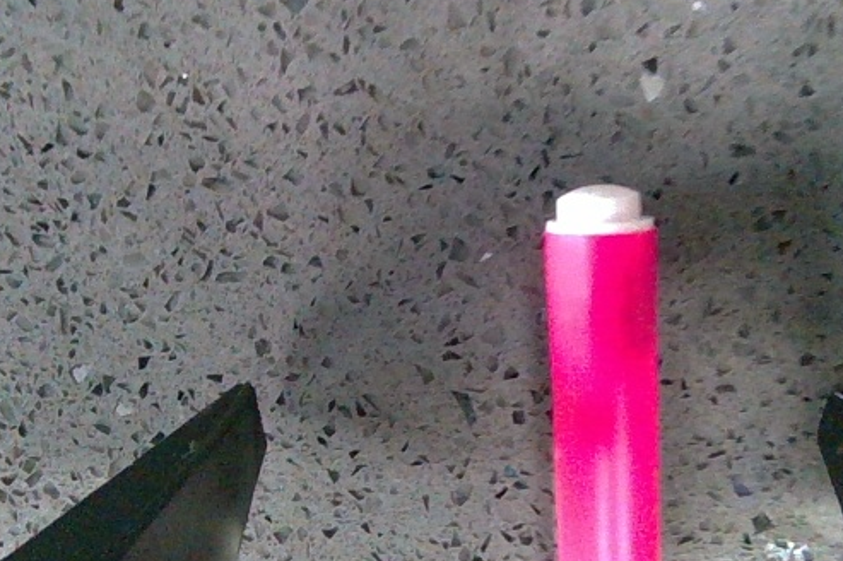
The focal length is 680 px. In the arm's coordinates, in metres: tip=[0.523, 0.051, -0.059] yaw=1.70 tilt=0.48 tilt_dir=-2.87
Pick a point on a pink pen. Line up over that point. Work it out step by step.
Pink pen: at (604, 416)
Where the gripper would land: (526, 399)
Gap right in the image ≈ 0.010 m
Gap up in the image ≈ 0.002 m
Image right, in the arm's axes = (cos(yaw), sin(yaw)) = (cos(1.70), sin(1.70)) = (-0.129, 0.992)
Image up, in the arm's axes = (-sin(yaw), cos(yaw)) = (-0.992, -0.129)
Move = gap right × image right + gap up × image up = 0.010 × (-0.129, 0.992) + 0.002 × (-0.992, -0.129) = (-0.003, 0.010) m
Target = tip + move = (0.523, 0.051) + (-0.003, 0.010) = (0.520, 0.061) m
Distance to move = √((-0.003)² + 0.010²) = 0.010 m
Lined up to begin with (within 0.02 m)? 0.010 < 0.02, so yes
